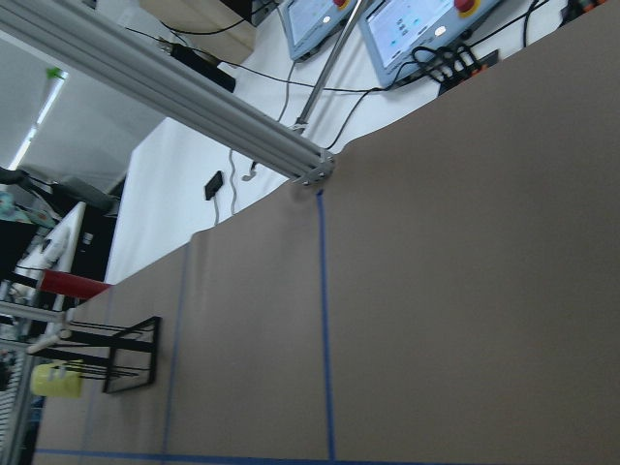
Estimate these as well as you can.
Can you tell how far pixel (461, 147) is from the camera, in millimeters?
485
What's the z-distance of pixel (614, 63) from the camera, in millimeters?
393
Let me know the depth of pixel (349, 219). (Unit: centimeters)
58.1
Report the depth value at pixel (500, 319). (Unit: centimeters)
39.7
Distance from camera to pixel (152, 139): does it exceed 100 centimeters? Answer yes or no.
Yes.
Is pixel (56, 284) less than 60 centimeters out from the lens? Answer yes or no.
No.
